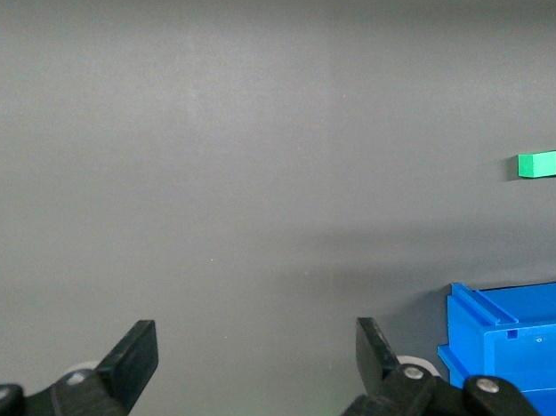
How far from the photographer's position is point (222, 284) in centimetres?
58.8

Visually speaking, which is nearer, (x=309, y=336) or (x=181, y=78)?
(x=181, y=78)

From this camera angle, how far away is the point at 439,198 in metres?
0.554

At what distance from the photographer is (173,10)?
0.512 metres

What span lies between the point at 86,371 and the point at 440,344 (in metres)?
0.629

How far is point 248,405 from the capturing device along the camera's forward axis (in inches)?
24.78

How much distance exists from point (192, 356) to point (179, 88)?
0.459m

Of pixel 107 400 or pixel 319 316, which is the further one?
pixel 319 316

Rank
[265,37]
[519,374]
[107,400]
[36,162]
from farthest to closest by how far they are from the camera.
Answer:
1. [519,374]
2. [36,162]
3. [265,37]
4. [107,400]

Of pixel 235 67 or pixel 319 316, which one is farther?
pixel 319 316

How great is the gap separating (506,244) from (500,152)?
152 mm

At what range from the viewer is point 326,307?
59.1 cm

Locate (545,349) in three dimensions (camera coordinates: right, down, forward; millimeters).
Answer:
(470, 249, 596)

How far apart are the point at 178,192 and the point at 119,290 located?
20.4 cm

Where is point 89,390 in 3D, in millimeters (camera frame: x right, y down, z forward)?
(-55, 53, 99)

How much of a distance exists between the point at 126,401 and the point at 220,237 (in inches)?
17.90

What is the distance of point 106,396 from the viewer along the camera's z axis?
0.093 meters

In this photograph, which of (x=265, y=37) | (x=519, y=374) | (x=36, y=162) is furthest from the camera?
(x=519, y=374)

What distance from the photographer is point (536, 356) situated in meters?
0.599

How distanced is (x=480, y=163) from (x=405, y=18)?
251 millimetres

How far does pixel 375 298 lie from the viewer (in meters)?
0.586

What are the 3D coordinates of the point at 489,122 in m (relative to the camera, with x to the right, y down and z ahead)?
(0.329, -0.133, 0.531)

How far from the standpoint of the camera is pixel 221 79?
0.528 m
